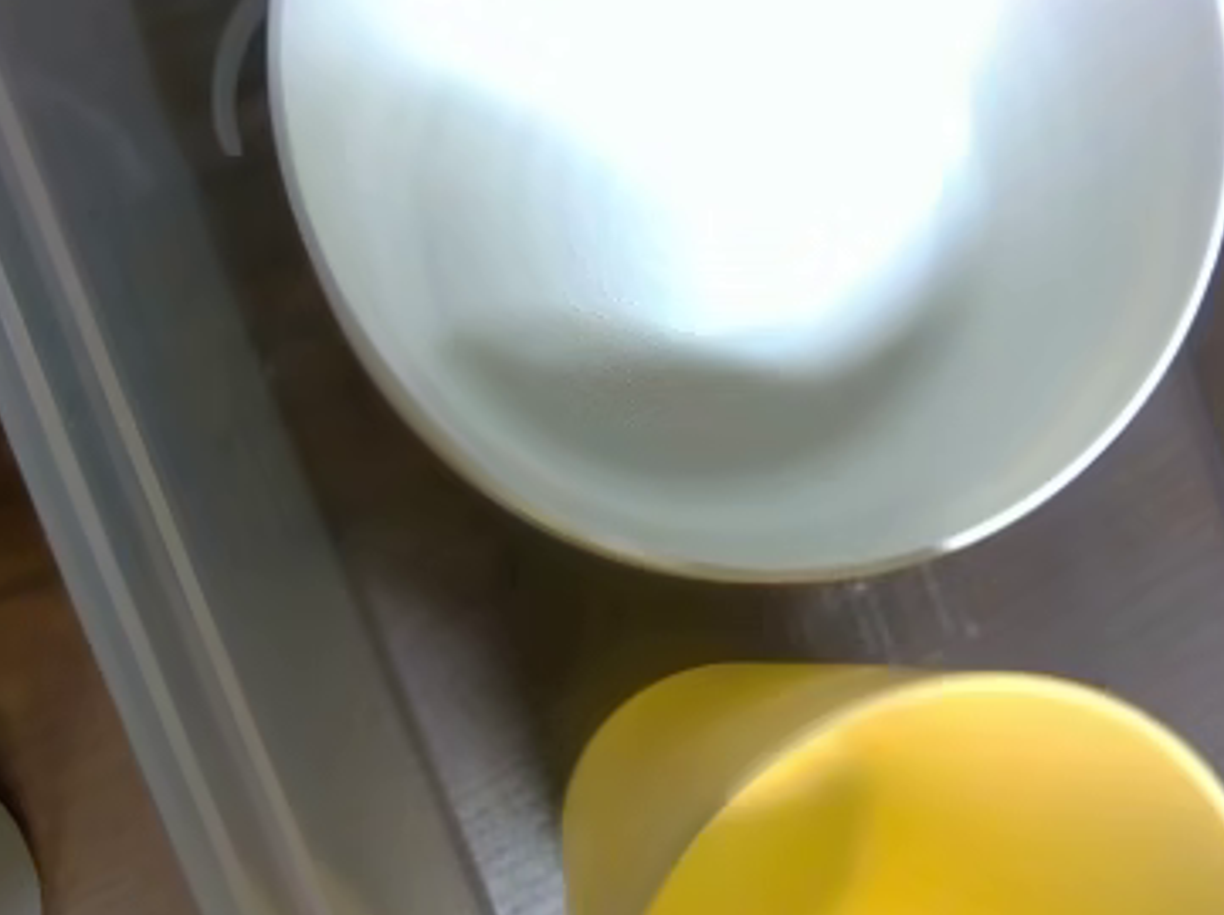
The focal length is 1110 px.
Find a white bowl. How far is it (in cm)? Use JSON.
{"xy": [761, 249], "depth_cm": 18.5}
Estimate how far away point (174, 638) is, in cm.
18.8
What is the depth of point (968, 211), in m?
0.177
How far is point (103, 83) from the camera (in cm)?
18.3
